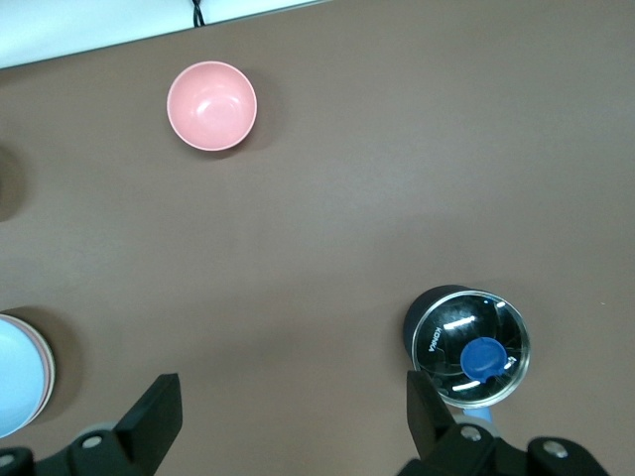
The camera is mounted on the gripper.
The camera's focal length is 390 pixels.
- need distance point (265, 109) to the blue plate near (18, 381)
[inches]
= 23.3
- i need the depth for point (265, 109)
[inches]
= 24.6
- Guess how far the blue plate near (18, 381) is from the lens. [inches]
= 24.0
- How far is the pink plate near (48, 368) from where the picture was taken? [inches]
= 23.6
